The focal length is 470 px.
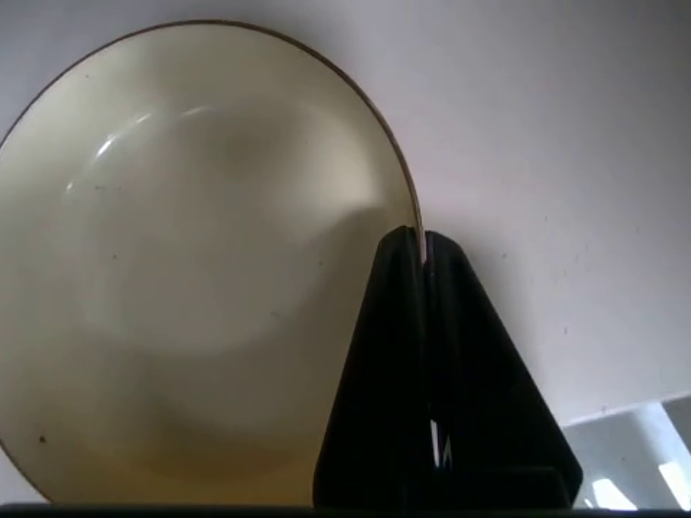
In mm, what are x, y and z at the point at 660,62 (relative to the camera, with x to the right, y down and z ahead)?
(105, -66, 147)

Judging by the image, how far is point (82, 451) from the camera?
159mm

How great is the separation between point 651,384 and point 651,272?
3.5 centimetres

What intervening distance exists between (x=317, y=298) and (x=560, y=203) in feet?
0.29

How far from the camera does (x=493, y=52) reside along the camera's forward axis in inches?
6.37

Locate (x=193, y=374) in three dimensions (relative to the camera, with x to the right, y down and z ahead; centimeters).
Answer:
(-5.3, 4.1, 17.0)

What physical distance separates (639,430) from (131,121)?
0.20 metres

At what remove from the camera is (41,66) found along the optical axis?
0.22 meters

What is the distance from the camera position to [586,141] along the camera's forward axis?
15.0cm

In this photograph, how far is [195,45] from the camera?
0.15m

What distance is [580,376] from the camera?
0.14m

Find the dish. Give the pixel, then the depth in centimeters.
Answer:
[172, 246], 17.4 centimeters

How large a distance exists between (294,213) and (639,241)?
0.374ft

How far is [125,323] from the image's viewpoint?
0.18 m

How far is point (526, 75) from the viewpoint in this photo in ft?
0.52
